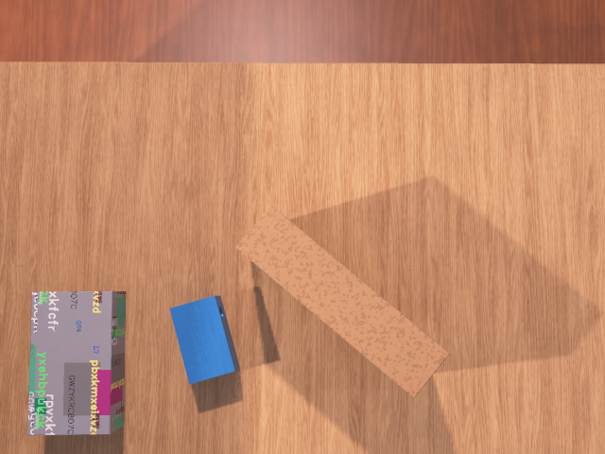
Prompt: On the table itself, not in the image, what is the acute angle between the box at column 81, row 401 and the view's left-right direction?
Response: 89°

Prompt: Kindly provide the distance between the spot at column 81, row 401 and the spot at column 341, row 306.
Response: 0.348m

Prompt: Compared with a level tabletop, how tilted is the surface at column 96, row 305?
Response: 0°

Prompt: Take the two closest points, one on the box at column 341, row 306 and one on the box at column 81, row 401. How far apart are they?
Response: 0.170m

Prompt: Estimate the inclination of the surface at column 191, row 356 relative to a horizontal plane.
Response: 0°

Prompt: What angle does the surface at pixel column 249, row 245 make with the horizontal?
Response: 0°

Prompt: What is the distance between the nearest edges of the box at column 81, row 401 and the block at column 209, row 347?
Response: 0.069m

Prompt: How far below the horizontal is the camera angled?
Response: 84°

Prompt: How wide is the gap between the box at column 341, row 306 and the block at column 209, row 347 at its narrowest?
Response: 0.064m

